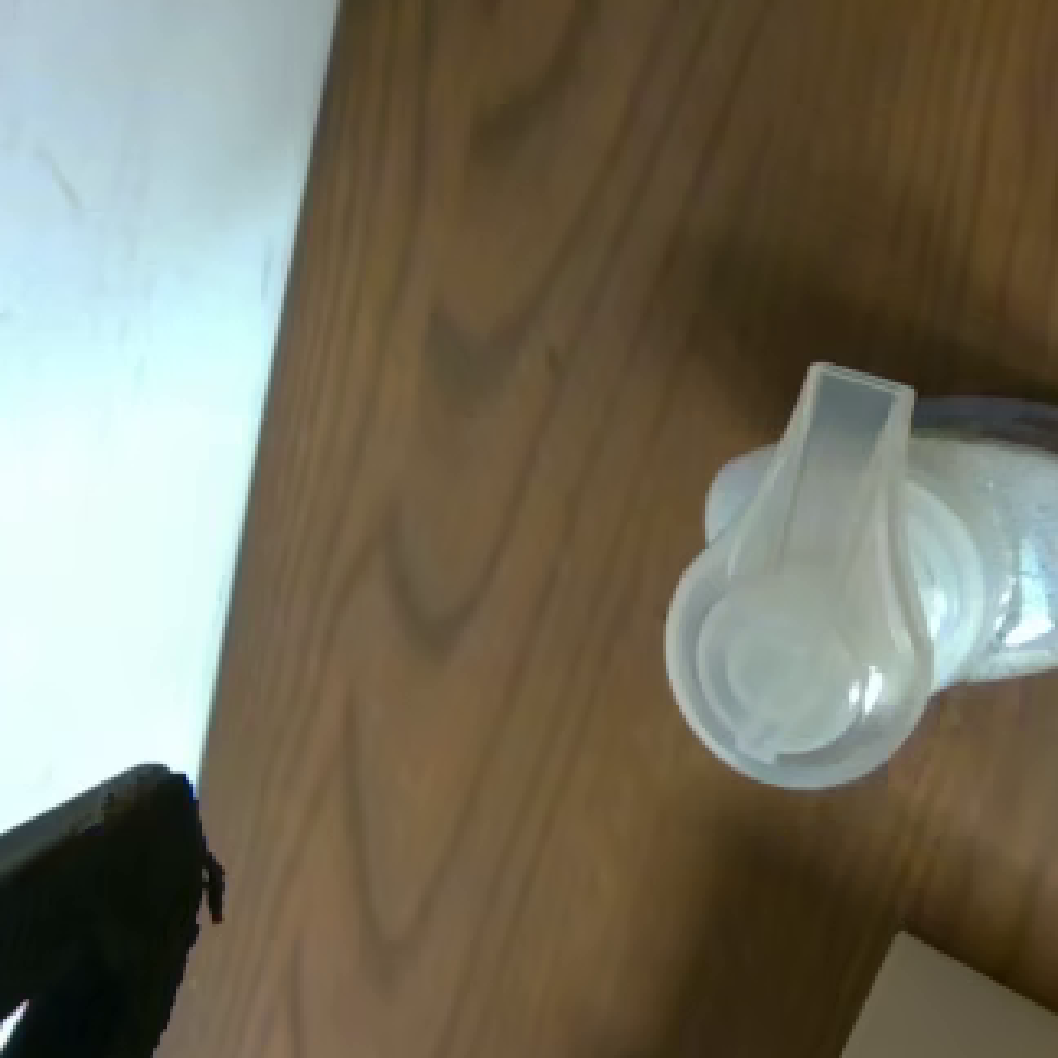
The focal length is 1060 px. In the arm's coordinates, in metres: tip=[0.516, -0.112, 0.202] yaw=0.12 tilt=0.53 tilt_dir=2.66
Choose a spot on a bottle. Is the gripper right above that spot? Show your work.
Bottle: at (987, 582)
Going straight down, the gripper lands at: (819, 712)
Offset right in the image ~ 0.012 m
Offset up in the image ~ 0.008 m
Image right, in the arm's axes = (cos(yaw), sin(yaw)) = (cos(0.12), sin(0.12)) = (0.993, 0.120)
Image up, in the arm's axes = (-sin(yaw), cos(yaw)) = (-0.120, 0.993)
Move = offset right * image right + offset up * image up = 0.012 * (0.993, 0.120) + 0.008 * (-0.120, 0.993) = (0.011, 0.009) m
New position = tip + move = (0.516, -0.112) + (0.011, 0.009) = (0.527, -0.103) m
Length of the move = sqrt(0.011**2 + 0.009**2) = 0.014 m
Lined up (within 0.02 m)? 0.014 < 0.02, so yes
